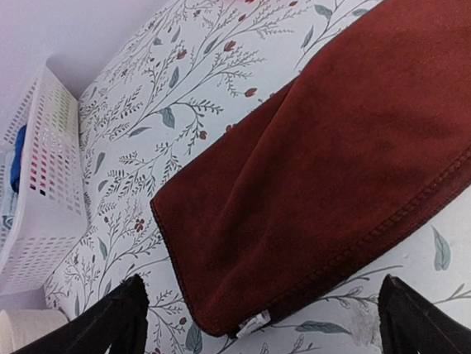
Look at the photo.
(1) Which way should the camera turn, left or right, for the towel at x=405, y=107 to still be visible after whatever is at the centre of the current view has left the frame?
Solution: Right.
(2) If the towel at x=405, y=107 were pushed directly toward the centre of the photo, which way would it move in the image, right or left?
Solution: Left.
